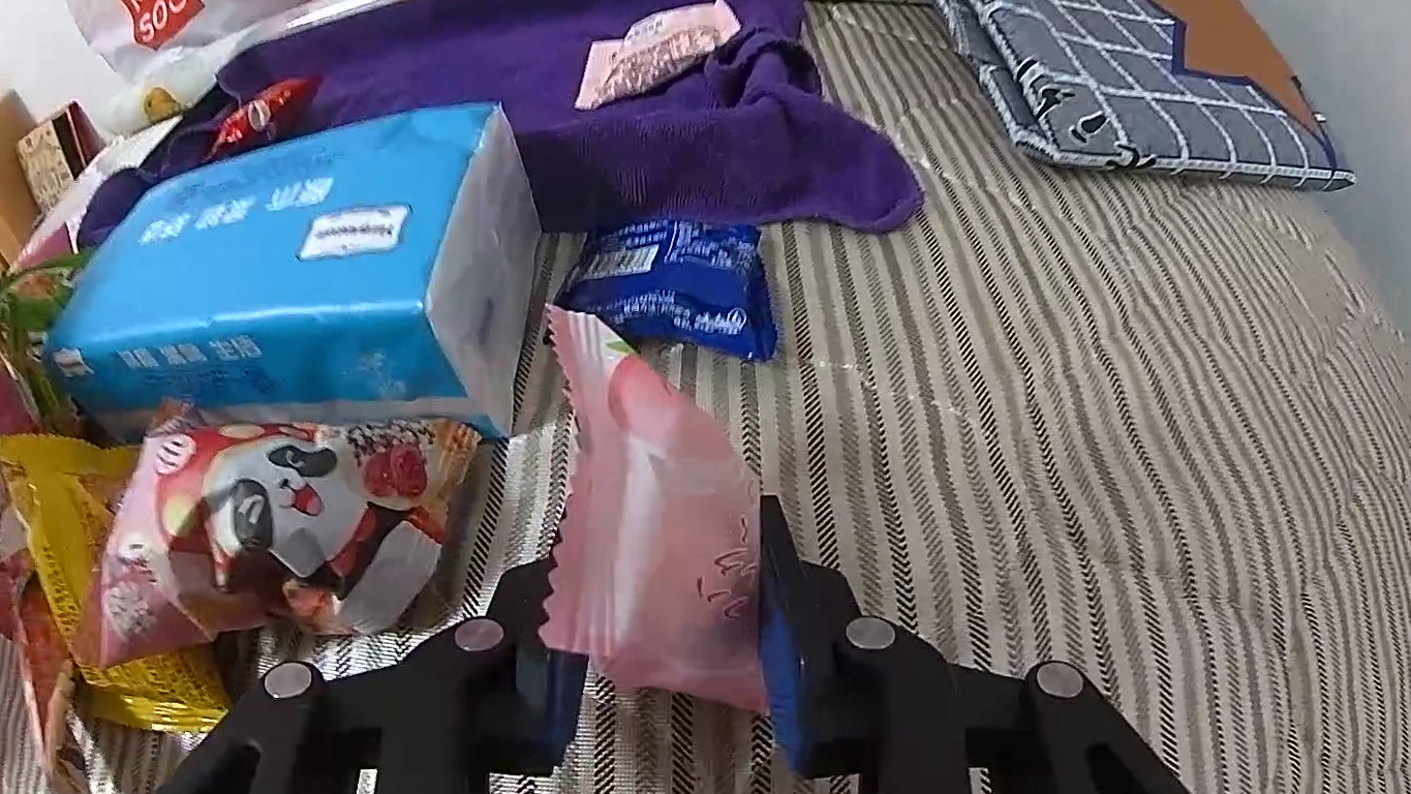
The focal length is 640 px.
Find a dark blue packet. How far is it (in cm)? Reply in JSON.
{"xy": [682, 286], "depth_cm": 16.8}
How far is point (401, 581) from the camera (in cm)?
11.7
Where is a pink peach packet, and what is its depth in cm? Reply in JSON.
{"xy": [662, 524], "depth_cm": 8.8}
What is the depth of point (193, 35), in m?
0.349
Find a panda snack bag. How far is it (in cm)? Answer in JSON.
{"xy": [269, 524], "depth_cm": 9.6}
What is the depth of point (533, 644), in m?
0.078
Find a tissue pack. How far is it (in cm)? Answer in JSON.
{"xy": [289, 276], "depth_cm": 12.6}
